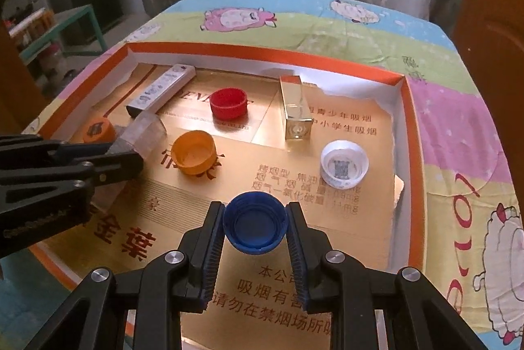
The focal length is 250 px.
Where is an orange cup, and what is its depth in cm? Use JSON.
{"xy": [195, 148], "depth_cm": 16.9}
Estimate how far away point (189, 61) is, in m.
0.248
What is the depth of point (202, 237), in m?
0.085
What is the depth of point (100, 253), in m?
0.132
